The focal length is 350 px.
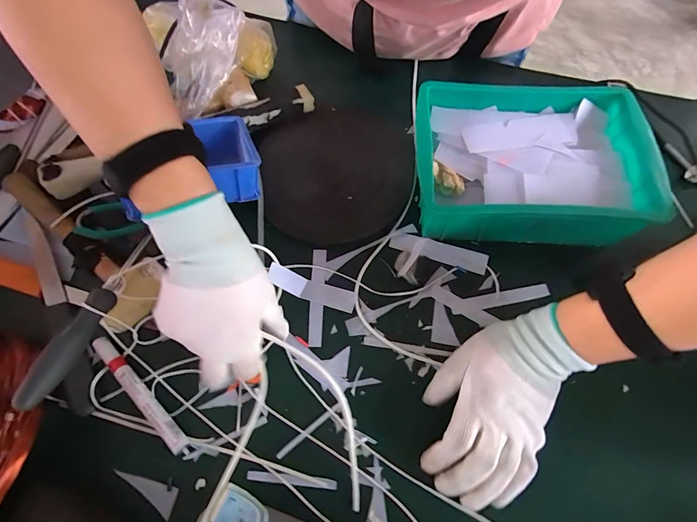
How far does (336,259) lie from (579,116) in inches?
12.96

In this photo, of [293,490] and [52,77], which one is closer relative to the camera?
[52,77]

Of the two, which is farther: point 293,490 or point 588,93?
point 588,93

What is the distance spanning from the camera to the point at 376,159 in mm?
440

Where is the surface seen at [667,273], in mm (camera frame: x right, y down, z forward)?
(215, 9, 236)

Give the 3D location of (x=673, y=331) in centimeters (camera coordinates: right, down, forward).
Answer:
(21.9, 4.8, 23.5)

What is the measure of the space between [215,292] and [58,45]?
0.183 metres

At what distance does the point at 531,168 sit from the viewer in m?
0.376

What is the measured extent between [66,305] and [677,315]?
533mm

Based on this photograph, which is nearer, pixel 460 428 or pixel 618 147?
pixel 460 428

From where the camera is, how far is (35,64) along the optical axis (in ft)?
0.717

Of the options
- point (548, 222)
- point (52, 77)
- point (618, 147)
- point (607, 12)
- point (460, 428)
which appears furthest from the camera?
point (607, 12)

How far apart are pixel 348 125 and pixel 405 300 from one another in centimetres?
24.6

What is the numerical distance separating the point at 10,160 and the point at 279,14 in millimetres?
2044

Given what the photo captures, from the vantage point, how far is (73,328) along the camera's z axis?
283 millimetres

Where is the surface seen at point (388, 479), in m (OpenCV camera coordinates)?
(0.036, 0.195, 0.311)

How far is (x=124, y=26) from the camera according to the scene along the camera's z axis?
237mm

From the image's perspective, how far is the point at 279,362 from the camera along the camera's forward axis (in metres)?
0.348

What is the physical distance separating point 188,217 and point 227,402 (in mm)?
188

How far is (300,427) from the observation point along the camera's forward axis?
32.8 cm

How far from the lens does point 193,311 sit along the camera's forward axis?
0.263 meters

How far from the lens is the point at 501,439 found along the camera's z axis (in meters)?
0.289

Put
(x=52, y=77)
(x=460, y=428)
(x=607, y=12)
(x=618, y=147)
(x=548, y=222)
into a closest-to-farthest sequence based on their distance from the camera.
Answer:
(x=52, y=77), (x=460, y=428), (x=548, y=222), (x=618, y=147), (x=607, y=12)
